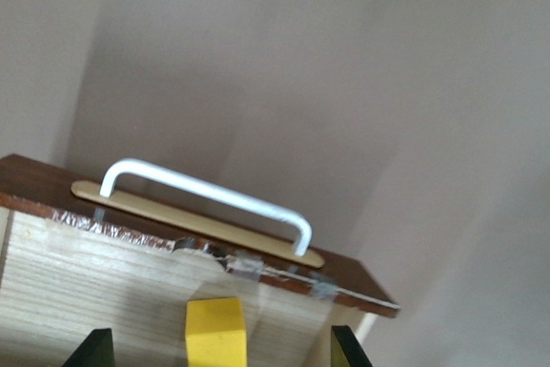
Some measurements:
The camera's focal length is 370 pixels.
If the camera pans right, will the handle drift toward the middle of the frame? No.
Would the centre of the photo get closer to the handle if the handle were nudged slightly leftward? No.
